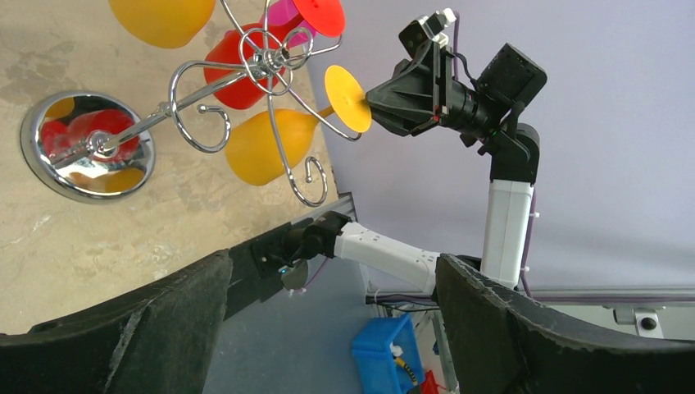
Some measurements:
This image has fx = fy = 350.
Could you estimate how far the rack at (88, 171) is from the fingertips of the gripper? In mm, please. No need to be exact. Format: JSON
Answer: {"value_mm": 434}
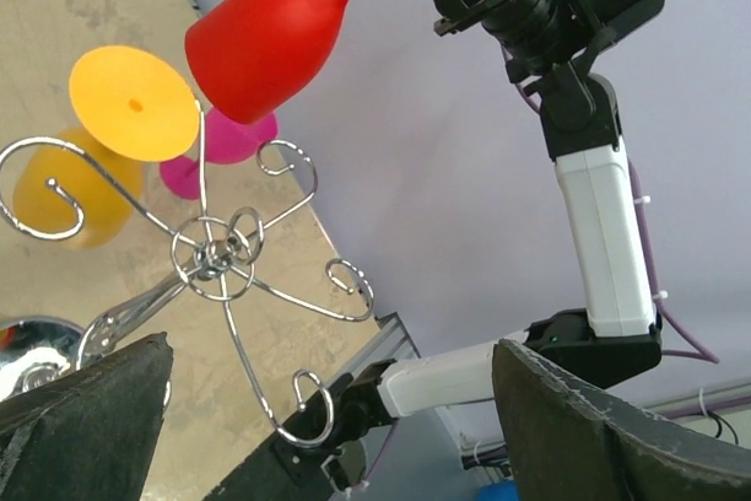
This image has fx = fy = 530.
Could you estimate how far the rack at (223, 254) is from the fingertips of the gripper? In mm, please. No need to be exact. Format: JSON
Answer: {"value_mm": 186}
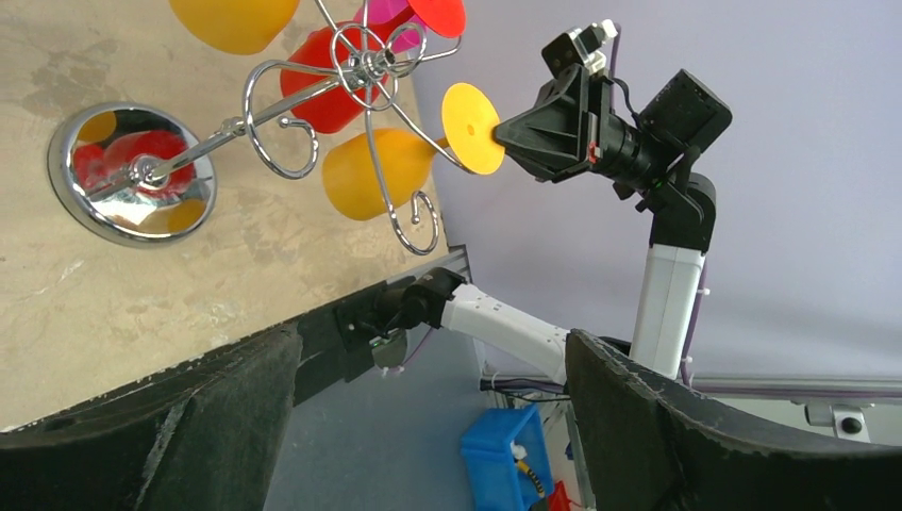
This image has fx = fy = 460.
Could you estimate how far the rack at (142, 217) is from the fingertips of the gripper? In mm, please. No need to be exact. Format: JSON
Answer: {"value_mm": 431}
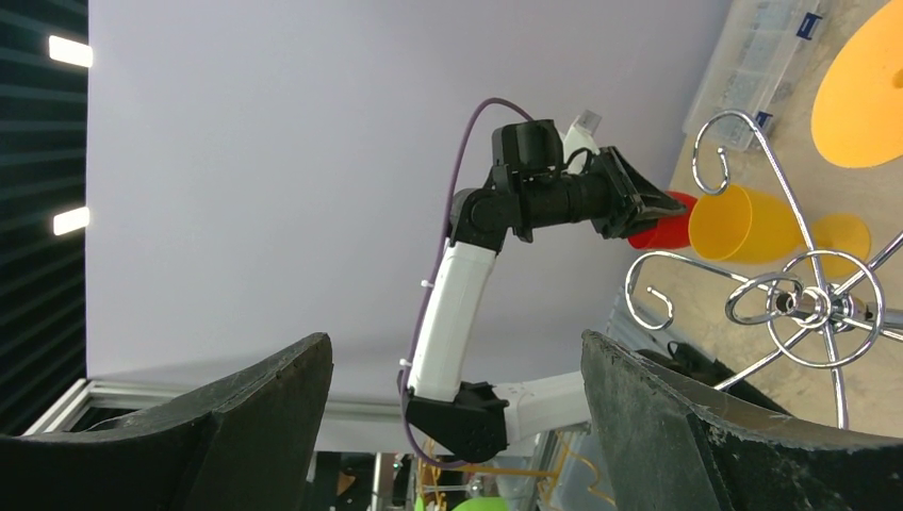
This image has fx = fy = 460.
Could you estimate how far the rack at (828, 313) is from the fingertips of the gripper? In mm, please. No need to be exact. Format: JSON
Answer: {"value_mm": 178}
